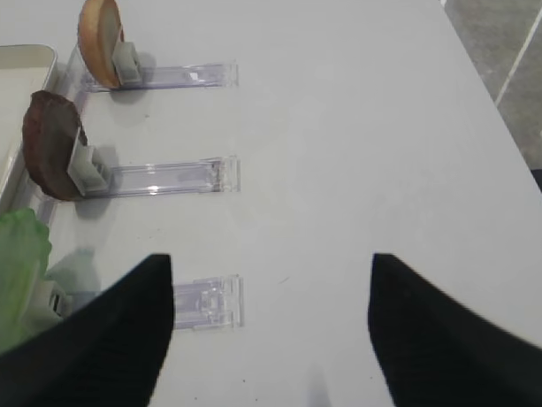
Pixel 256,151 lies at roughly 42.3 cm from the camera.
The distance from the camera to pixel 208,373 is 30.7 cm.
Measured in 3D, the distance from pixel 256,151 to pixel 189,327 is 18.0 cm.
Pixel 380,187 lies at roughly 39.4 cm from the camera.
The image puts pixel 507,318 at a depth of 32.3 cm.
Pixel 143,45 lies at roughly 52.8 cm from the camera.
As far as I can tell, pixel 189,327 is 32.6 cm from the camera.
